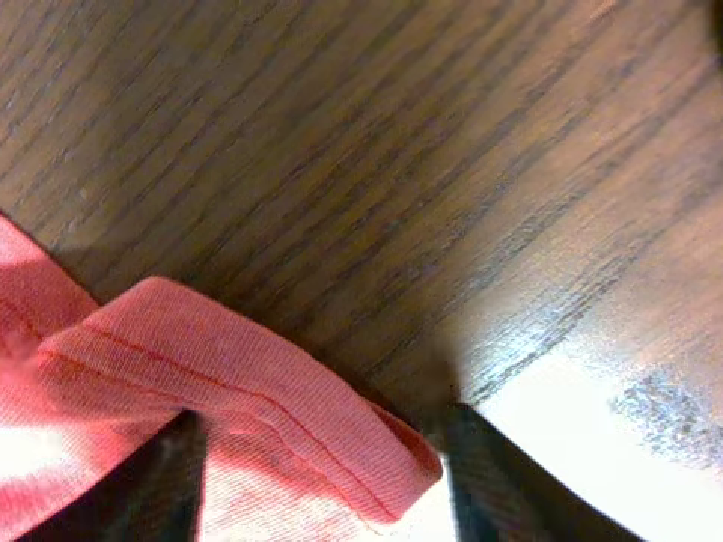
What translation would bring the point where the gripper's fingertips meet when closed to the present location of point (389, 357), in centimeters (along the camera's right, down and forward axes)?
(1.3, -1.8, 0.1)

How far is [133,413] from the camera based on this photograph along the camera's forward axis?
0.286 feet

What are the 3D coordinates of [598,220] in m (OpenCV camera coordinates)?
(0.041, -0.009, 0.089)

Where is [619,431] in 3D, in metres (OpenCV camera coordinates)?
(0.050, 0.031, 0.098)

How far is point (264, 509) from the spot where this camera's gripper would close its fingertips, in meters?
0.02

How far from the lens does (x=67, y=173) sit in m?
0.09

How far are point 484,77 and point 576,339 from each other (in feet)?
0.17

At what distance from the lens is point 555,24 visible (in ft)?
0.27

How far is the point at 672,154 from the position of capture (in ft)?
0.28

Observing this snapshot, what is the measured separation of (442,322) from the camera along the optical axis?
94mm

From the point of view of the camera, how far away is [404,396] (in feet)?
0.32

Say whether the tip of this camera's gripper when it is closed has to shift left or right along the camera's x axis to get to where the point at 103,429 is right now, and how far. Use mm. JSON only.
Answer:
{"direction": "left", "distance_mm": 41}

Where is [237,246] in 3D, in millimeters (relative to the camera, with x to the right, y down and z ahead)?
(-24, -5, 91)

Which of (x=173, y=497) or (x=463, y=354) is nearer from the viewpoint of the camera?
(x=173, y=497)

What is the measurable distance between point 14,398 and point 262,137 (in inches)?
2.62

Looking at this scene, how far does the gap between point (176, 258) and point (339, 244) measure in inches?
1.24

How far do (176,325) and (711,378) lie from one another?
0.10m

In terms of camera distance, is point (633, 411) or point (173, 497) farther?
point (633, 411)

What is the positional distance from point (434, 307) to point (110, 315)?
6.0 cm

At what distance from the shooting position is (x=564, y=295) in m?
0.09

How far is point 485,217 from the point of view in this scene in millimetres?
89

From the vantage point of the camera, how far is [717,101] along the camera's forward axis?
0.08m

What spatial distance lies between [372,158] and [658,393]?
0.07m

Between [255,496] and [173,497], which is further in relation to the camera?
[255,496]
